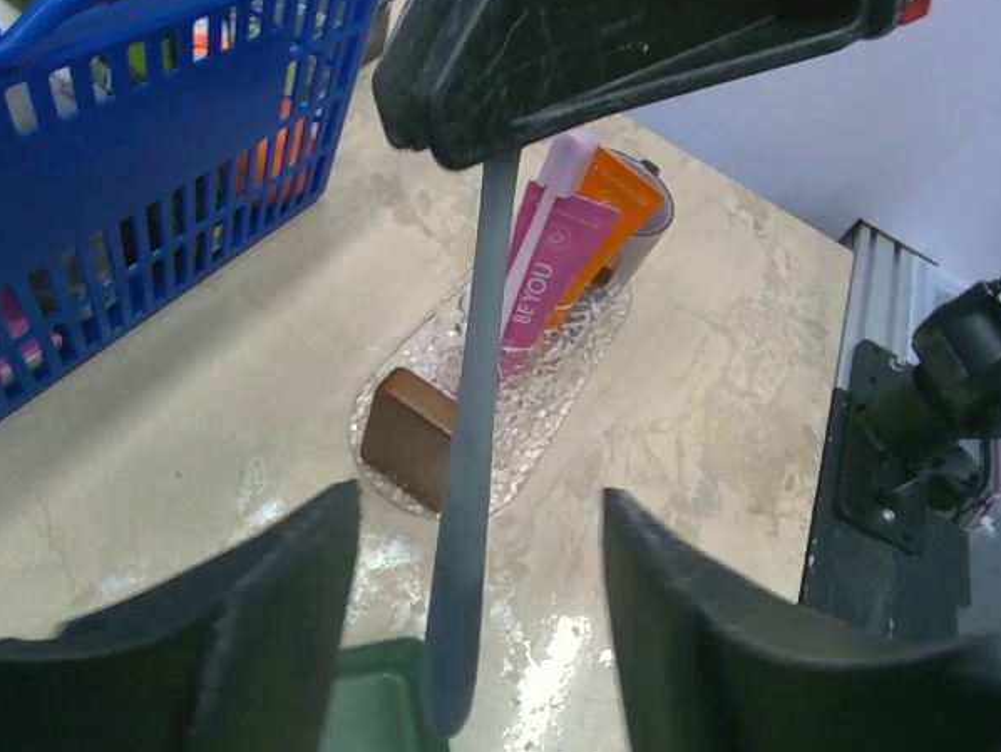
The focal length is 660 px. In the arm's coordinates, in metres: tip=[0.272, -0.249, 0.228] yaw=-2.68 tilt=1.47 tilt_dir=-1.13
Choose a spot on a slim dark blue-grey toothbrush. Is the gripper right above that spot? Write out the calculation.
Slim dark blue-grey toothbrush: pixel (471, 456)
Where the gripper would land: (377, 693)
Offset right in the picture ≈ -0.007 m (as if seen from straight overhead; perspective puts the point's pixel right of the landing spot)
Offset up in the picture ≈ -0.005 m (as if seen from straight overhead; perspective puts the point's pixel above the landing spot)
Picture right, in the arm's axes = (cos(yaw), sin(yaw)) = (cos(-2.68), sin(-2.68)) = (-0.895, -0.445)
Picture up, in the arm's axes = (-sin(yaw), cos(yaw)) = (0.445, -0.895)
Move = offset right × picture right + offset up × picture up = -0.007 × (-0.895, -0.445) + (-0.005) × (0.445, -0.895) = (0.004, 0.008) m
Target = tip + move = (0.272, -0.249) + (0.004, 0.008) = (0.276, -0.241) m
Distance to move = √(0.004² + 0.008²) = 0.009 m
Lined up (within 0.02 m)? 0.009 < 0.02, so yes
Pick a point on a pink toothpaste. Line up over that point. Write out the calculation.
Pink toothpaste: pixel (546, 280)
Where the gripper would land: (377, 693)
Offset right in the picture ≈ 0.053 m
Offset up in the picture ≈ 0.179 m
Picture right, in the arm's axes = (cos(yaw), sin(yaw)) = (cos(-2.68), sin(-2.68)) = (-0.895, -0.445)
Picture up, in the arm's axes = (-sin(yaw), cos(yaw)) = (0.445, -0.895)
Move = offset right × picture right + offset up × picture up = 0.053 × (-0.895, -0.445) + 0.179 × (0.445, -0.895) = (0.032, -0.184) m
Target = tip + move = (0.272, -0.249) + (0.032, -0.184) = (0.304, -0.433) m
Distance to move = √(0.032² + (-0.184)²) = 0.187 m
Lined up before moving (within 0.02 m)? 0.187 ≥ 0.02, so no
